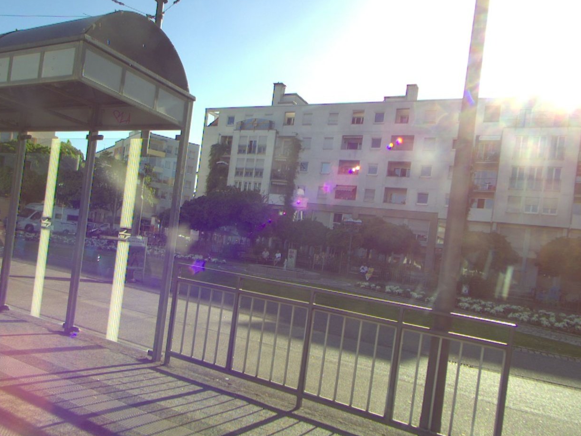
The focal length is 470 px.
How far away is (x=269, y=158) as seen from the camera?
193 ft

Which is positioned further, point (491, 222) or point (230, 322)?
point (491, 222)

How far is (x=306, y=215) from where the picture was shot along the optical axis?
56.7 meters

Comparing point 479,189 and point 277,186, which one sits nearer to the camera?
point 479,189

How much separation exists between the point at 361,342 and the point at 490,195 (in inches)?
1782

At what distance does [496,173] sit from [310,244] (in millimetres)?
19978

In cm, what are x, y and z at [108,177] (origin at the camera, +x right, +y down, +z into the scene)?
(-2935, -635, 7270)

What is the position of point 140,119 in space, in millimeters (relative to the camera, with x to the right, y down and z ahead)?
(-1592, -1004, 4856)

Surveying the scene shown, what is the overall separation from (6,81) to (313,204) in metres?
53.1

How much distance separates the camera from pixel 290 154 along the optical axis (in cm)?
5795

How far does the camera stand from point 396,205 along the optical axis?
5265 centimetres

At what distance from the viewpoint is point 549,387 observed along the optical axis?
750 cm

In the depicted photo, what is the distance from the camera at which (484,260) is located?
103ft

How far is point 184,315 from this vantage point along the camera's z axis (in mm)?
8270

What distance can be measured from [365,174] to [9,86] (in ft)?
171

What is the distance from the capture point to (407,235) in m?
44.7

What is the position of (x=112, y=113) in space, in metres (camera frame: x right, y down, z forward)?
(-1.97, -1.11, 5.03)

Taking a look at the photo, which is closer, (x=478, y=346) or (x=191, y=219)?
(x=478, y=346)

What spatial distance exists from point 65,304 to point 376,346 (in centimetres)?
564

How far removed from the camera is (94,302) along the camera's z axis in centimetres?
794

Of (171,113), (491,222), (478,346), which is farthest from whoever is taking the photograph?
(491,222)

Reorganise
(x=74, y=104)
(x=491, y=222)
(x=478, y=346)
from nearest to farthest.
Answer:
(x=478, y=346) → (x=74, y=104) → (x=491, y=222)

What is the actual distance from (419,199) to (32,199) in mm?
43134
